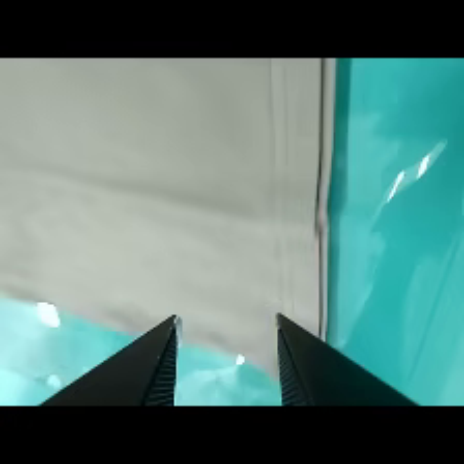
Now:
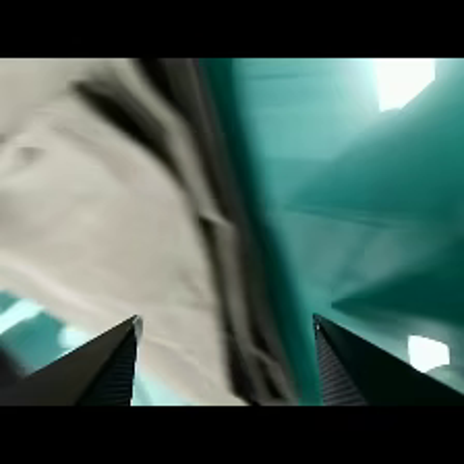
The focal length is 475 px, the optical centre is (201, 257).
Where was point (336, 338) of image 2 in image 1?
on the gripper
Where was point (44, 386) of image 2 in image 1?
on the gripper
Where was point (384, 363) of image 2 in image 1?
on the gripper
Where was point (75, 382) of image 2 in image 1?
on the gripper
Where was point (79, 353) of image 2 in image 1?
on the gripper
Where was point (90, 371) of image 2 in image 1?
on the gripper
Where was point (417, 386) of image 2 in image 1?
on the gripper
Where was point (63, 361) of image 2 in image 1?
on the gripper
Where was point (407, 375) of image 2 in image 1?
on the gripper
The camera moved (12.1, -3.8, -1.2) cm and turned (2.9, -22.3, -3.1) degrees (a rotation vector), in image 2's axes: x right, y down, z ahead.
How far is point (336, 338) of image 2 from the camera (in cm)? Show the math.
Match in image 1: it moves with the camera, so can't triangulate
Depth by eye ≈ 15.3 cm
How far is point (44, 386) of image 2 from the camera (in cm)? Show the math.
Match in image 1: it moves with the camera, so can't triangulate
Depth by eye ≈ 10.9 cm
